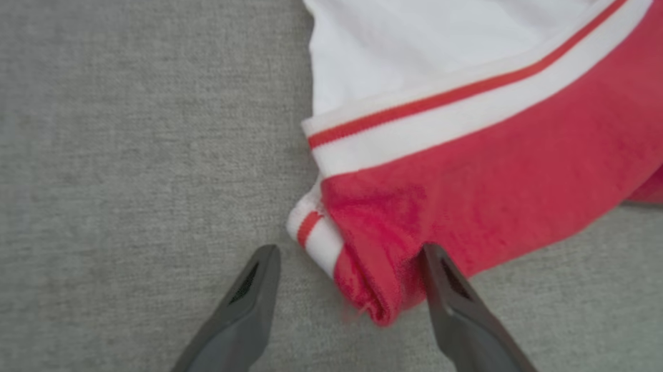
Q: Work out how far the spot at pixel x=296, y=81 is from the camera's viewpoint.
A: 13.3 cm
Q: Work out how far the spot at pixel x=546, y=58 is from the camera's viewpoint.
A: 12.7 cm
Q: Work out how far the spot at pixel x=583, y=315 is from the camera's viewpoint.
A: 12.5 cm
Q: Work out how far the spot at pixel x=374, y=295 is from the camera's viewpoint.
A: 9.5 cm
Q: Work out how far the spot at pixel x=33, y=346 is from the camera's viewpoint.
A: 9.3 cm
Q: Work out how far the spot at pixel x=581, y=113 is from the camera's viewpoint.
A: 12.4 cm
